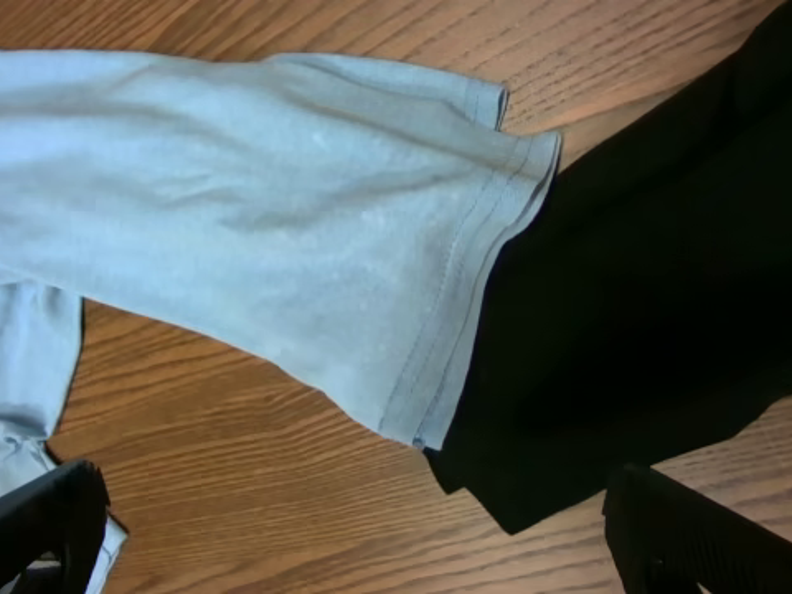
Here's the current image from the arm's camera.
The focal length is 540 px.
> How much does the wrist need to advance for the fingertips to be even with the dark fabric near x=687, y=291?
4in along the approach axis.
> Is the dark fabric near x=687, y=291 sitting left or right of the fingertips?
Right.
